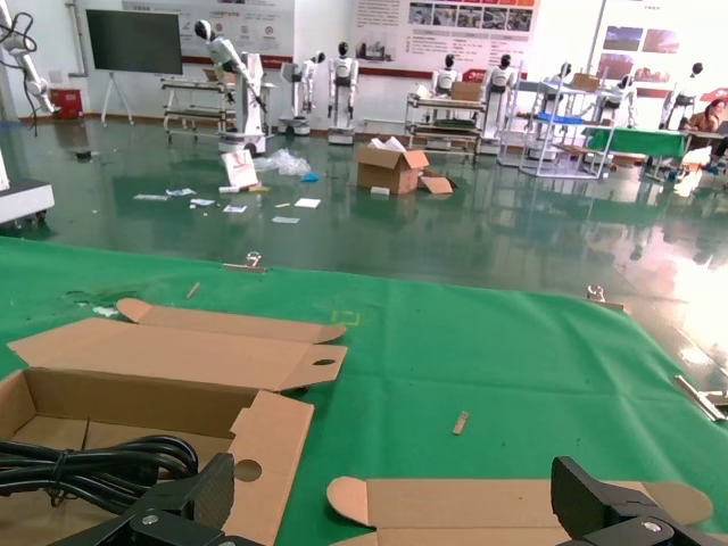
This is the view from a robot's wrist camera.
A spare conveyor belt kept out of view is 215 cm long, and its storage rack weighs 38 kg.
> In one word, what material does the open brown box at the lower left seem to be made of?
Cardboard
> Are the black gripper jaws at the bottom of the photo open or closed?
Open
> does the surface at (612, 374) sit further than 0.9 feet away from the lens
yes
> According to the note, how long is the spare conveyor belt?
215 cm
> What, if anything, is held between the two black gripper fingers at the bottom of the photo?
Nothing
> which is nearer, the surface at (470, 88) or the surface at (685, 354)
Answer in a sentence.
The surface at (685, 354) is closest.
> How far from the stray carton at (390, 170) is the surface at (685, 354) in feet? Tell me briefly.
8.9 feet or so.
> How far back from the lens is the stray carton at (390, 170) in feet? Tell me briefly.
Roughly 13.3 feet.
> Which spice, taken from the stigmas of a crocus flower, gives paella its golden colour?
Saffron
